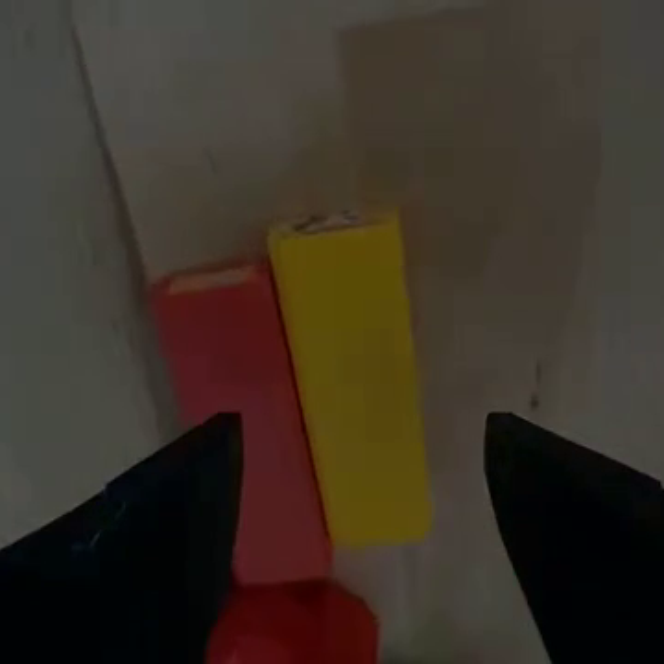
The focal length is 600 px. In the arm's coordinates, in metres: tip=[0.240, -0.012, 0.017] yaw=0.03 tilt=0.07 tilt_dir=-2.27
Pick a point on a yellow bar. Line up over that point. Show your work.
Yellow bar: at (351, 377)
Spot straight below the gripper: (366, 394)
Gap right in the picture ≈ -0.003 m
Gap up in the picture ≈ 0.003 m
Picture right, in the arm's axes = (cos(yaw), sin(yaw)) = (cos(0.03), sin(0.03)) = (1.000, 0.030)
Picture up, in the arm's axes = (-sin(yaw), cos(yaw)) = (-0.030, 1.000)
Move = gap right · picture right + gap up · picture up = -0.003 · (1.000, 0.030) + 0.003 · (-0.030, 1.000) = (-0.003, 0.003) m
Target = tip + move = (0.240, -0.012) + (-0.003, 0.003) = (0.237, -0.009) m
Length of the move = √((-0.003)² + 0.003²) = 0.004 m
Lined up already (within 0.02 m)? 0.004 < 0.02, so yes
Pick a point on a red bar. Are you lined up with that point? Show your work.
Red bar: at (251, 375)
Spot straight below the gripper: (366, 394)
Gap right in the picture ≈ -0.024 m
Gap up in the picture ≈ 0.003 m
Picture right, in the arm's axes = (cos(yaw), sin(yaw)) = (cos(0.03), sin(0.03)) = (1.000, 0.030)
Picture up, in the arm's axes = (-sin(yaw), cos(yaw)) = (-0.030, 1.000)
Move = gap right · picture right + gap up · picture up = -0.024 · (1.000, 0.030) + 0.003 · (-0.030, 1.000) = (-0.024, 0.002) m
Target = tip + move = (0.240, -0.012) + (-0.024, 0.002) = (0.216, -0.010) m
Length of the move = √((-0.024)² + 0.002²) = 0.024 m
Lined up (within 0.02 m)? 0.024 ≥ 0.02, so no
